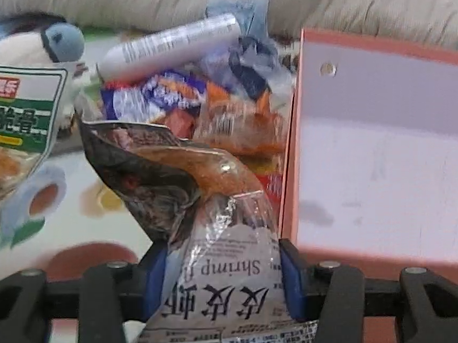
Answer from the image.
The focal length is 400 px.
Prompt: Which side of the photo is the salmon-pink box at [442, 161] not on, right or left?
Response: left

Prompt: Would tapping the white bottle at [138, 59] from the left move it closer to the middle of the image?
Response: yes

